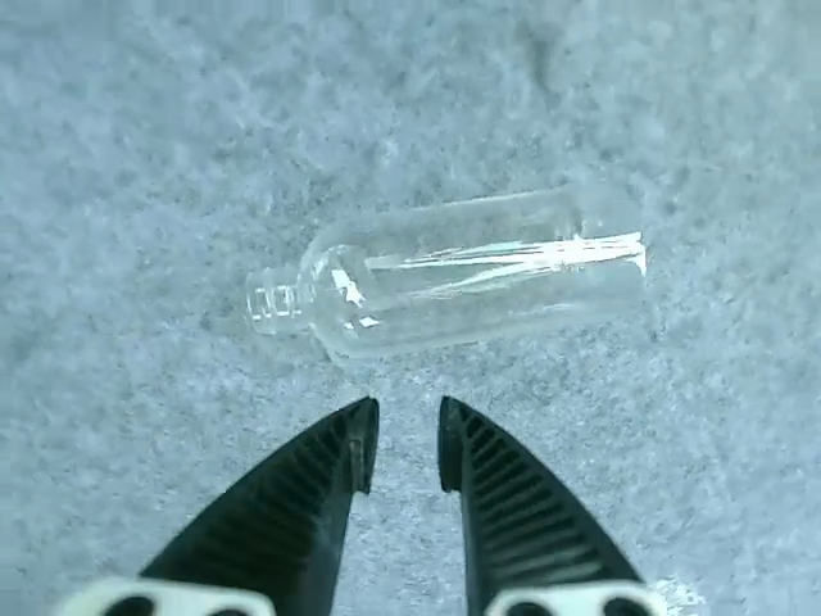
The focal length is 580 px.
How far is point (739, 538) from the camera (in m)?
0.286
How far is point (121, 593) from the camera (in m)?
0.070
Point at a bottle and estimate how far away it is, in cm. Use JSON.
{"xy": [403, 281], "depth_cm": 19.2}
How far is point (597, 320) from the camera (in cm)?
21.4
